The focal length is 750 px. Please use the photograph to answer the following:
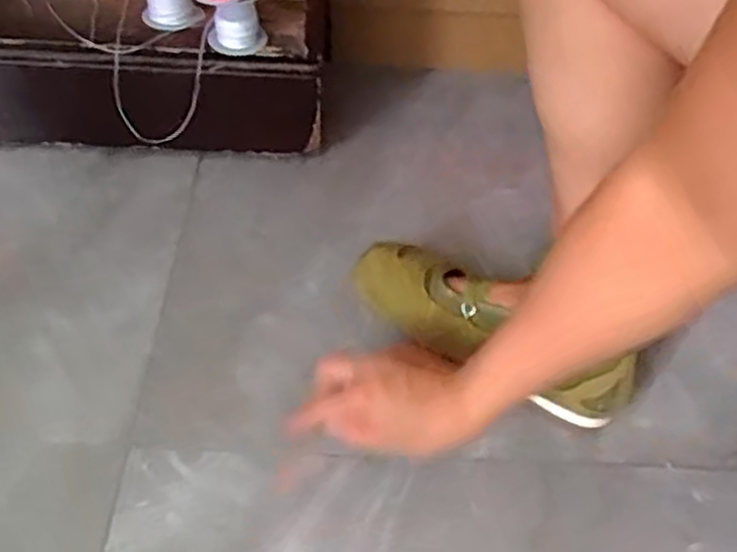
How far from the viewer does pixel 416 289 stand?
621mm

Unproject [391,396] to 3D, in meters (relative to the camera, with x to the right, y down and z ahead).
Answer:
(0.015, 0.079, 0.494)

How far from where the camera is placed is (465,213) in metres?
0.779

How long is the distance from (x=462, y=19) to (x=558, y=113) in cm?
41.0

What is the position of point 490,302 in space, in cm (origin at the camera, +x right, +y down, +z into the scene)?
(9.7, 2.1, 59.6)

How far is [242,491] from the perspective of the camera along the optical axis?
566 mm

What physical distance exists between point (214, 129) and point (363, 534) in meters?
0.428

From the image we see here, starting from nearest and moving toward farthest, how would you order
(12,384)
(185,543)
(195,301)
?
(185,543)
(12,384)
(195,301)

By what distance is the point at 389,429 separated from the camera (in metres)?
0.499

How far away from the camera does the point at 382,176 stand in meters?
0.806

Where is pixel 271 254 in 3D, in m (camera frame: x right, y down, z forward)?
(-0.094, -0.021, 0.730)

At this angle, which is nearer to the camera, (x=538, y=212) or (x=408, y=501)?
(x=408, y=501)

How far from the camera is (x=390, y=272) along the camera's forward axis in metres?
0.626

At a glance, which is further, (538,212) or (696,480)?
(538,212)

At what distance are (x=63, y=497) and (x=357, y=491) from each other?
218 millimetres

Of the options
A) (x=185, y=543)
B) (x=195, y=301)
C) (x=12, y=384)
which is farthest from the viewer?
(x=195, y=301)

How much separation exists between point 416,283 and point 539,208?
0.217 meters

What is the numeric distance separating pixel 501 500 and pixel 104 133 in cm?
52.8

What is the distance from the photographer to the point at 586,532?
556mm

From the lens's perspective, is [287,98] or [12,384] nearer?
[12,384]

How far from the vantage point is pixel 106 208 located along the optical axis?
741 mm

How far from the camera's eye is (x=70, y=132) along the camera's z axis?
2.525 ft

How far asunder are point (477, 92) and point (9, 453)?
0.609 metres
